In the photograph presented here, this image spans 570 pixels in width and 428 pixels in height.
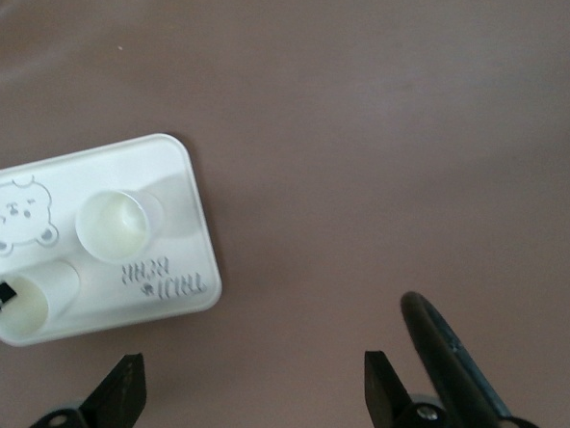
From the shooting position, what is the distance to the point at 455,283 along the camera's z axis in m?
0.468

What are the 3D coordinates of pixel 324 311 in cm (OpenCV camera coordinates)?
(5.1, 12.5, 47.5)

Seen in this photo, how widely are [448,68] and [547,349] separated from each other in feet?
1.241

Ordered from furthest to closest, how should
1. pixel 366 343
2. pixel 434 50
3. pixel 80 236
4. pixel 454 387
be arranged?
pixel 366 343 → pixel 434 50 → pixel 80 236 → pixel 454 387

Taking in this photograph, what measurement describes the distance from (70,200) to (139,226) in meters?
0.090

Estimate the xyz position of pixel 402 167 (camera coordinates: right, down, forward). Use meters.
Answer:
(0.140, -0.055, 0.446)

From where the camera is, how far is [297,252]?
463 millimetres

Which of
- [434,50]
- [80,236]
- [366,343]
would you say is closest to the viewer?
[80,236]

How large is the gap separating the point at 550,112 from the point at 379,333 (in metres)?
0.331

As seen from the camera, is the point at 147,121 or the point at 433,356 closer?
the point at 433,356

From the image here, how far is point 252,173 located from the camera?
448 millimetres

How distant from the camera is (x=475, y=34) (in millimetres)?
422

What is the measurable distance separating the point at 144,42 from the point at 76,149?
0.151m

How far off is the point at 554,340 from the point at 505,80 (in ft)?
1.097

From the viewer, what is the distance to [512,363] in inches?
19.10

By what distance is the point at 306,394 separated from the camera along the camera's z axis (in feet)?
1.621

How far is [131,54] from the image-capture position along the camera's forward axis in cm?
42.7

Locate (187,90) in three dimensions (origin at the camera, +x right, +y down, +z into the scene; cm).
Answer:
(-11.4, -14.4, 43.3)

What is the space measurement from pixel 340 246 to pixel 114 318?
304mm

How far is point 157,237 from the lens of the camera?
0.456 metres

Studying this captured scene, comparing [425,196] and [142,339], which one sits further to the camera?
[142,339]

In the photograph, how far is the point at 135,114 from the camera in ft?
1.436

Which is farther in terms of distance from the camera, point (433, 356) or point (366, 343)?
point (366, 343)
